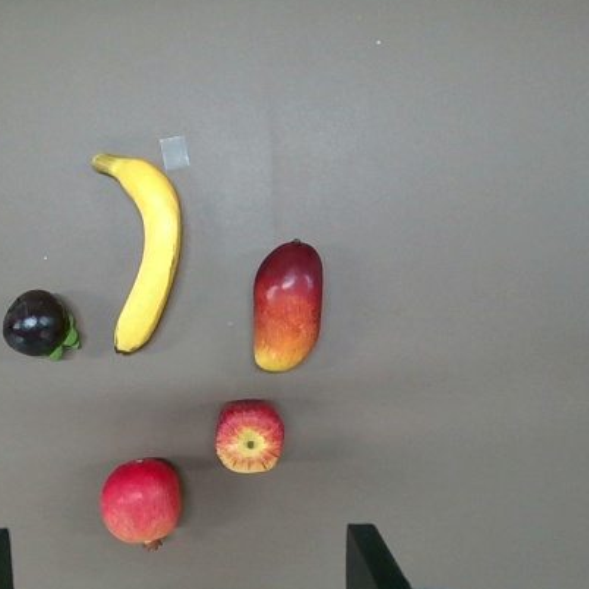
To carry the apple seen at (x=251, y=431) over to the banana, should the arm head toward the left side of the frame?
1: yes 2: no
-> 1
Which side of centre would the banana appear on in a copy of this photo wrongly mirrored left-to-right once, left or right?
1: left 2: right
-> 2
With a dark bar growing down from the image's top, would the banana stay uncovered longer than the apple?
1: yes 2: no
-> 2
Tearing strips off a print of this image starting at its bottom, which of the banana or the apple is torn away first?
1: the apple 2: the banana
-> 1
